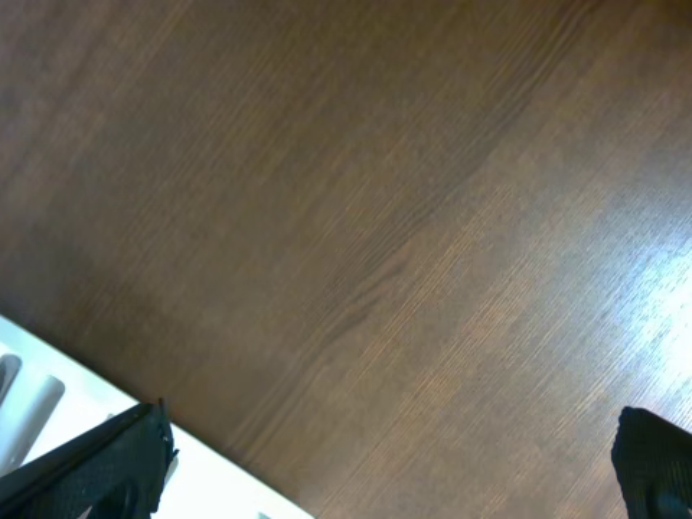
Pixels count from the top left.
Prompt: What depth would a depth sensor at the camera report for the spot at pixel column 436, row 136 in inches? A rough figure will do.
Response: 15 in

Prompt: What distance is there between the spot at pixel column 320, row 355 and the spot at pixel column 15, row 242 in inches? A rough figure will do.
Response: 11 in

Prompt: How far does the spot at pixel column 15, row 242 lie from the point of view of this shot in inches? A rough figure will do.
Response: 17 in

Prompt: How far is the spot at pixel column 214, row 124 from me, looking through this camera in inches? A rough figure will do.
Response: 16 in

